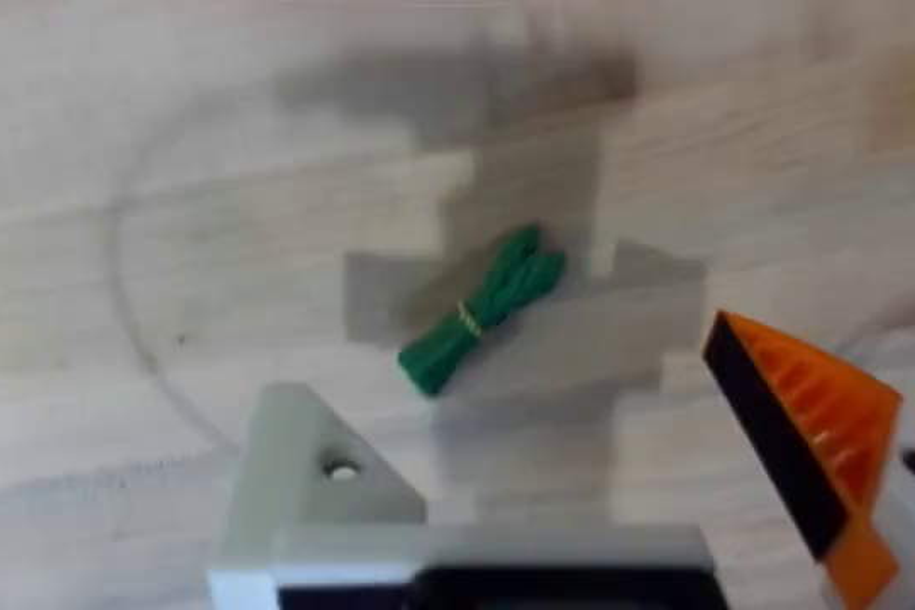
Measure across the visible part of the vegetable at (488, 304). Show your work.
Real size ≈ 9.0 cm
Edge pixels: (413, 380), (542, 251)
Apparent size = √((542 − 413)² + (380 − 251)²) = 182 px
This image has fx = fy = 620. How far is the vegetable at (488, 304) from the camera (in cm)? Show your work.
Distance = focal length × real size ÷ apparent size = 620 × 9.0 ÷ 182 = 30.7 cm
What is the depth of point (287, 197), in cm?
30.9
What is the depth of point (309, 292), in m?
0.321
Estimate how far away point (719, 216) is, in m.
0.307
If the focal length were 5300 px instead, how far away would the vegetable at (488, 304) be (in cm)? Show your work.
Distance = focal length × real size ÷ apparent size = 5300 × 9.0 ÷ 182 = 262.1 cm
